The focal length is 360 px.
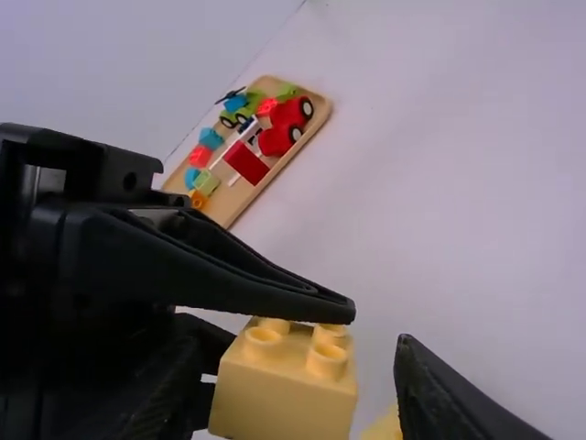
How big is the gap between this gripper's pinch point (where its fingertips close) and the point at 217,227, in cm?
6.0

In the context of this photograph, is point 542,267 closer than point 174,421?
No

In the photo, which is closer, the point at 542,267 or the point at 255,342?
the point at 255,342

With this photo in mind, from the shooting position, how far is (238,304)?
94mm

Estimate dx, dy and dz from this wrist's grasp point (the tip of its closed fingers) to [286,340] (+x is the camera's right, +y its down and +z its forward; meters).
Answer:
(-0.003, -0.004, 0.000)

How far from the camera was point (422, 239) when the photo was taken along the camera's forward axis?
0.978ft

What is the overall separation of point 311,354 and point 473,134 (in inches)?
12.05

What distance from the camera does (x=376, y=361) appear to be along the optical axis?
269mm

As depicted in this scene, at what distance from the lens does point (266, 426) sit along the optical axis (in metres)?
0.081

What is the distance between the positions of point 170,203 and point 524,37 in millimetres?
381

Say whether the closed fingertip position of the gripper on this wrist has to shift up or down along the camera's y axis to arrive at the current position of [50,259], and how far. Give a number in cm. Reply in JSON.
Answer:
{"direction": "up", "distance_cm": 2.6}

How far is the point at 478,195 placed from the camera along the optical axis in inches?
11.33

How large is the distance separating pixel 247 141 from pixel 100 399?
1.523 ft

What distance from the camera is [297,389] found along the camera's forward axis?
0.080m

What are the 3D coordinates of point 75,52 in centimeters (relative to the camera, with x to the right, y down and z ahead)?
(-38.5, -30.2, 62.7)

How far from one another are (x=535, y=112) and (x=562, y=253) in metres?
0.132

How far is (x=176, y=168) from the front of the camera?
718 mm

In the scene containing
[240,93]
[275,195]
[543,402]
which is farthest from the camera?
[240,93]

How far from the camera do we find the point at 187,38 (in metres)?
0.692

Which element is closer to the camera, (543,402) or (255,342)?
(255,342)

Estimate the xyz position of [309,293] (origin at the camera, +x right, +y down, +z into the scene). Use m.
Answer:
(0.004, 0.020, 0.105)

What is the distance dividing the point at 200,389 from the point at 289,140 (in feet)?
1.323

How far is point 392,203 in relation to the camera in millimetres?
337

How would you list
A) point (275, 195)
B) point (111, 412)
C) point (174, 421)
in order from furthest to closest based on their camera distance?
1. point (275, 195)
2. point (174, 421)
3. point (111, 412)

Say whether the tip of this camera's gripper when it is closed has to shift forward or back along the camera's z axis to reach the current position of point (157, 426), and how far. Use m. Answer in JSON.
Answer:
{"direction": "back", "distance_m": 0.027}

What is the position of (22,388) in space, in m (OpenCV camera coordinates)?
(-0.068, 0.041, 0.089)

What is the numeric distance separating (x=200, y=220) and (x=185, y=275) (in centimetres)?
4.4
